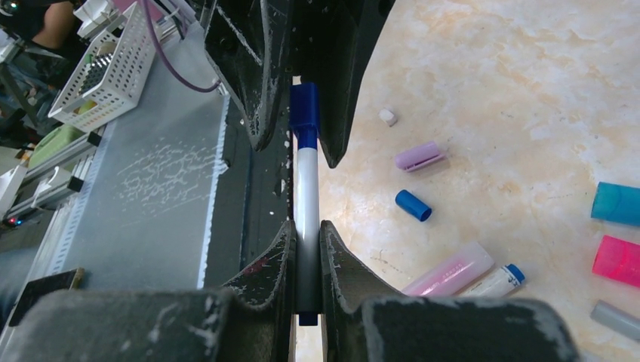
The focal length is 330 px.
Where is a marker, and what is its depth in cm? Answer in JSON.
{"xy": [505, 278], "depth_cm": 22.4}
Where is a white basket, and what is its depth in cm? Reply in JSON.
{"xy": [116, 92], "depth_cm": 67.7}
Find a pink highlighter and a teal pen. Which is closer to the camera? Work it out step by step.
Pink highlighter: at (469, 263), depth ≈ 24.1 cm
Teal pen: at (616, 201), depth ≈ 21.3 cm
Comparison: 21.3 < 24.1
Closer: teal pen
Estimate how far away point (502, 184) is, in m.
0.27
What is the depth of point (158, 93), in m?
0.69
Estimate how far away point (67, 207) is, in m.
0.66
